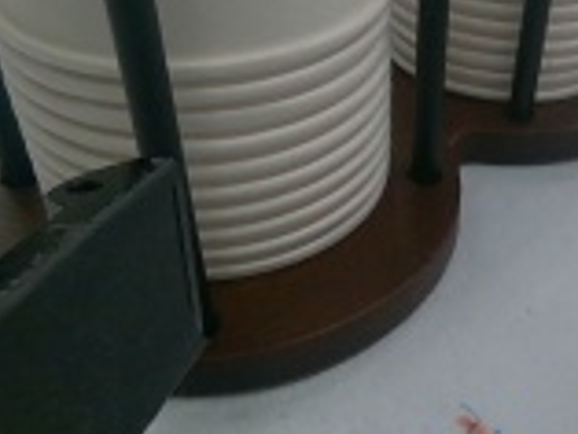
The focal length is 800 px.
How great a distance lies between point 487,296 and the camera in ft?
0.572

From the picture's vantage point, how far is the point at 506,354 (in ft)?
0.529

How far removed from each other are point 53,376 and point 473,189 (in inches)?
5.74

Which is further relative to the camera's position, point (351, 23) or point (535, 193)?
point (535, 193)

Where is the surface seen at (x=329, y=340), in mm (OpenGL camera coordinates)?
(9, -24, -159)

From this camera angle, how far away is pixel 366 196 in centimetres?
17.9

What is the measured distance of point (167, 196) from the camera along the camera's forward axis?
0.095 metres

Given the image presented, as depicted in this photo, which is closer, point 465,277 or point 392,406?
point 392,406

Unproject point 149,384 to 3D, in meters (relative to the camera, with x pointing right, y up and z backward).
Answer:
(-0.014, -0.018, -0.091)

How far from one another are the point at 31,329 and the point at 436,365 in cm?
10.4

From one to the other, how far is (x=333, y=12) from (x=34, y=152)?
0.066 m

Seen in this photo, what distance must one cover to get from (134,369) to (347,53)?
0.273 feet

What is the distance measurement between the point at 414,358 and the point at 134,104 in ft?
0.248

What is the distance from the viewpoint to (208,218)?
158mm

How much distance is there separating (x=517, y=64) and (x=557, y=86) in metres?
0.019

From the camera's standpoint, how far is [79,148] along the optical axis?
0.158 m

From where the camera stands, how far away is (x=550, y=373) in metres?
0.156

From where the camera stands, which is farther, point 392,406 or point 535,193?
point 535,193

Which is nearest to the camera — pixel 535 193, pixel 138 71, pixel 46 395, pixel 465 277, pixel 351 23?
pixel 46 395

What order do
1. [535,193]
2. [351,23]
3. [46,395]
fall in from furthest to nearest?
[535,193], [351,23], [46,395]

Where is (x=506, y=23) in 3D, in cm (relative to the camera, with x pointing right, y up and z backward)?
(5.5, 5.0, -19.7)

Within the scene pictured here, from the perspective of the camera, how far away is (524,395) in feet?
0.502

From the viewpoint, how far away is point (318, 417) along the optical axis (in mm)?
154
